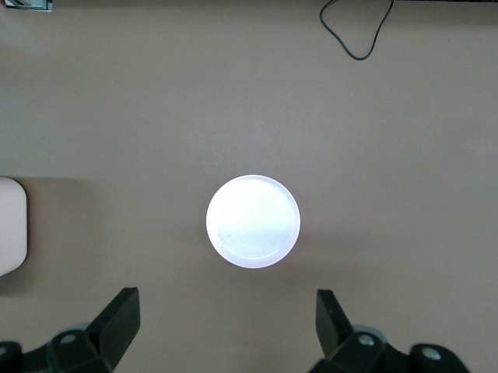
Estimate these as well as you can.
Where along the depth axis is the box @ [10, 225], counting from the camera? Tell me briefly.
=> 0.582 m or so.
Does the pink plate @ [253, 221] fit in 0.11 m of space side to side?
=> No.
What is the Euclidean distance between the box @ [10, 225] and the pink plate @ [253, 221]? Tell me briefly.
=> Best guess: 0.475 m.
